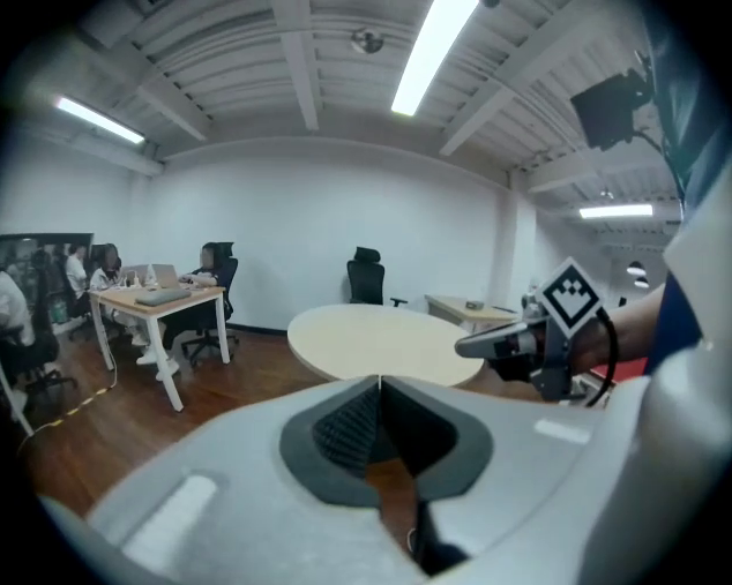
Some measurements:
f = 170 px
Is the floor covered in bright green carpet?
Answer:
No, it's brown and wood-like.
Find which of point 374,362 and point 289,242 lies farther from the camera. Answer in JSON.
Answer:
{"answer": "point 289,242"}
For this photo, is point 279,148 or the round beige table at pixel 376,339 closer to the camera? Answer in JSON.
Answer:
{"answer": "round beige table at pixel 376,339"}
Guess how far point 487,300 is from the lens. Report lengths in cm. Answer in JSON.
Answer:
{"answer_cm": 207.2}
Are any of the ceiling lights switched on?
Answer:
Yes, they're on.
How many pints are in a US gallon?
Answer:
8 pints
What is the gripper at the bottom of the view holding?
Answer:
Nothing, it's empty.
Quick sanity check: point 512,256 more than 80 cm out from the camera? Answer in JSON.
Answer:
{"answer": true}
